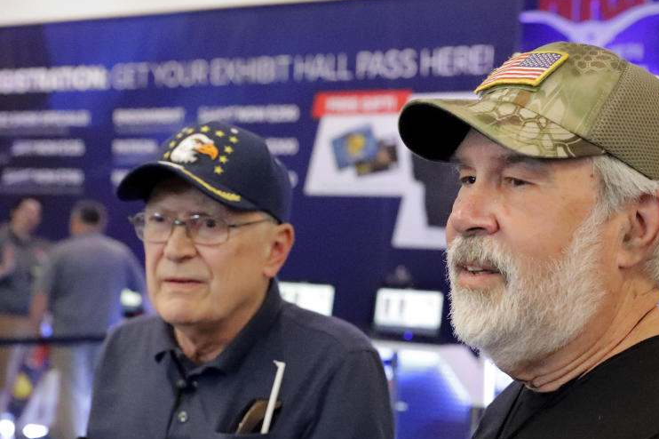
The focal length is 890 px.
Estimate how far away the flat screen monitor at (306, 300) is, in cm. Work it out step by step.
Endpoints: (279, 290), (334, 296)
Physical size ≈ 38.1 cm
Size in the image = sqrt((334 - 279)^2 + (296 - 290)^2) = 55 px
Distance from the camera = focal length * physical size / size in the image = 890 * 38.1 / 55 = 616.5 cm
